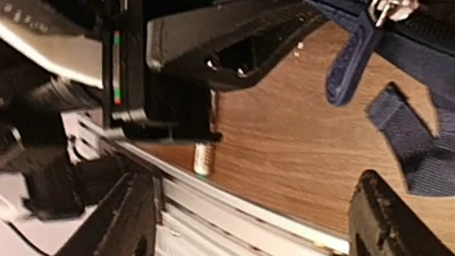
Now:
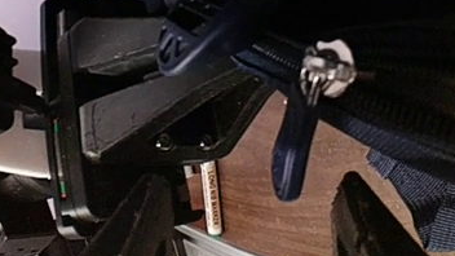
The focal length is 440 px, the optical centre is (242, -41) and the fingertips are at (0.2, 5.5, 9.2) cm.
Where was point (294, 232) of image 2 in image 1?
[281, 175]
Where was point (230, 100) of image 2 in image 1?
[272, 35]
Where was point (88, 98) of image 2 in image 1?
[154, 16]
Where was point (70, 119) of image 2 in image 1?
[136, 32]
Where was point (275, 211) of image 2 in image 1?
[267, 155]
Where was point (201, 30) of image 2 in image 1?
out of view
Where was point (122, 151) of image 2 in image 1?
[180, 65]
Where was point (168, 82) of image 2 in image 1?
[239, 7]
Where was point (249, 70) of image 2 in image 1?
[313, 4]
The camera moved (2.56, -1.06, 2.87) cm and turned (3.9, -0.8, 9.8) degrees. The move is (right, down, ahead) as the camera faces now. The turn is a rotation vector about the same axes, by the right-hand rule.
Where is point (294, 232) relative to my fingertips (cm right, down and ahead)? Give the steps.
In image 1: (281, 175)
Lens distortion: noticeable, but triangulation still works here
Corrected for the turn = (281, 175) rotated by (-3.9, 0.8, -9.8) degrees = (329, 203)
Shift in x = 329 - 294 = 35 px
Pixels from centre = 329 - 242 = 87 px
Depth = (focal length · move right - pixels from centre · move ahead) / shift = (440 · 2.56 - 87 · 2.87) / 35 = (1126.4 - 249.69) / 35 = 876.71 / 35 = 25.0 cm
Right of the camera ≈ 3.4 cm
Down from the camera ≈ 17.9 cm
Offset = (right, down, depth) - fingertips = (3.4, 17.9, 25.0) - (0.2, 5.5, 9.2) = (3.2, 12.4, 15.8) cm
If I closed now, would that point be between the fingertips? no
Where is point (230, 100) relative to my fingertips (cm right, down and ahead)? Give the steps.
In image 1: (272, 35)
Lens distortion: small
Corrected for the turn = (272, 35) rotated by (-3.9, 0.8, -9.8) degrees = (294, 59)
Shift in x = 294 - 230 = 64 px
Pixels from centre = 294 - 242 = 52 px
Depth = (focal length · move right - pixels from centre · move ahead) / shift = (440 · 2.56 - 52 · 2.87) / 64 = (1126.4 - 149.24) / 64 = 977.16 / 64 = 15.3 cm
Right of the camera ≈ -0.4 cm
Down from the camera ≈ 5.1 cm
Offset = (right, down, depth) - fingertips = (-0.4, 5.1, 15.3) - (0.2, 5.5, 9.2) = (-0.6, -0.4, 6.1) cm
If I closed now, would that point be between the fingertips? no
